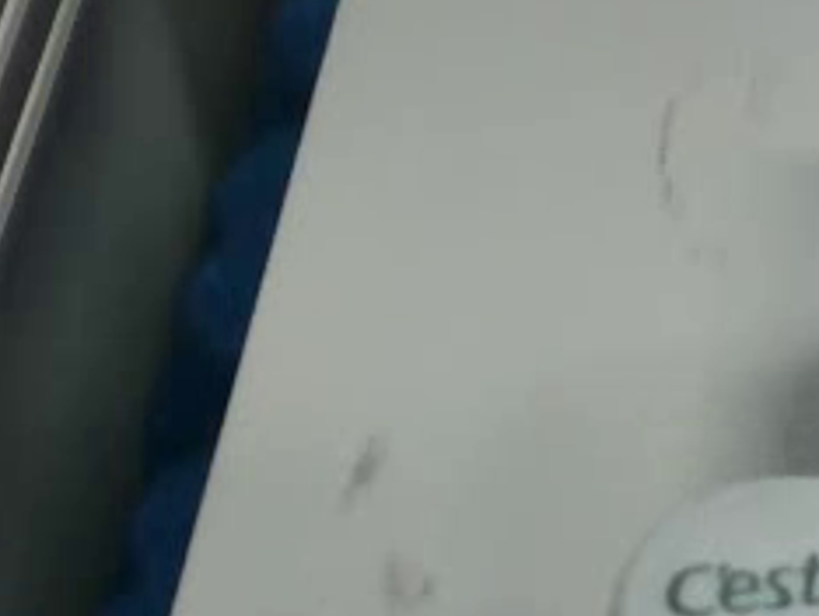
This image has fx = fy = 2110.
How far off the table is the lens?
about 44 centimetres
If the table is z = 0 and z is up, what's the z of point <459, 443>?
about 0 centimetres
